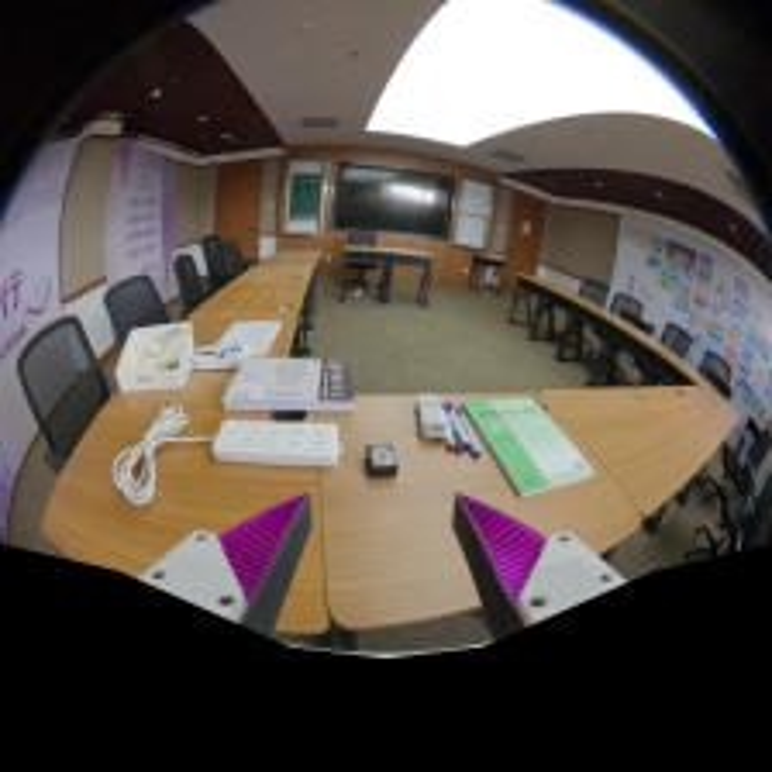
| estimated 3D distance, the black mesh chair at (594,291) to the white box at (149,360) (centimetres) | 492.6 |
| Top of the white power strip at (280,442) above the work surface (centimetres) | 2.8 |
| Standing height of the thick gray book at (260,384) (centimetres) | 2.5 |
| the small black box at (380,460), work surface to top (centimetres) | 2.5 |
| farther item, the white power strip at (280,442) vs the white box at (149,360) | white box |
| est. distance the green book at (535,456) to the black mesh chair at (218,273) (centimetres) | 262.3 |
